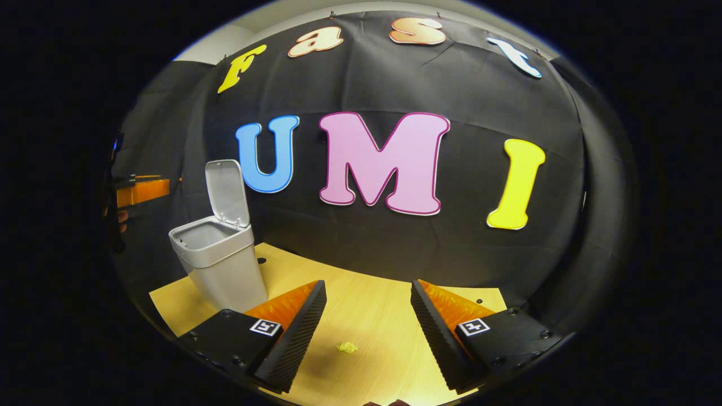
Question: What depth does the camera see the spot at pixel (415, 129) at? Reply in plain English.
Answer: The distance between the lens and the spot at pixel (415, 129) is 37.2 centimetres.

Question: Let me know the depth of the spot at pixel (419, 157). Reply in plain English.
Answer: The distance between the lens and the spot at pixel (419, 157) is 39.2 centimetres.

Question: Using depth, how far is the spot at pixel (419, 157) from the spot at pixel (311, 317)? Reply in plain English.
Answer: The real-world distance between the spot at pixel (419, 157) and the spot at pixel (311, 317) is approximately 40.3 centimetres.

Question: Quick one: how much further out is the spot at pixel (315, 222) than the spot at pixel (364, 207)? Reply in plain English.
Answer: Taking the spot at pixel (364, 207) as the reference, the spot at pixel (315, 222) is farther away by 7.6 centimetres.

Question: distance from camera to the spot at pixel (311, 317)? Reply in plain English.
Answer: The spot at pixel (311, 317) sits 9.3 centimetres from the camera.

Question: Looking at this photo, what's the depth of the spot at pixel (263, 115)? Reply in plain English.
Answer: The camera is separated from the spot at pixel (263, 115) by 47.9 centimetres.

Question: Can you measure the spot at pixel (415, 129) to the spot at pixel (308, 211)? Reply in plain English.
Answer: A straight line from the spot at pixel (415, 129) to the spot at pixel (308, 211) would be 40.9 centimetres long.

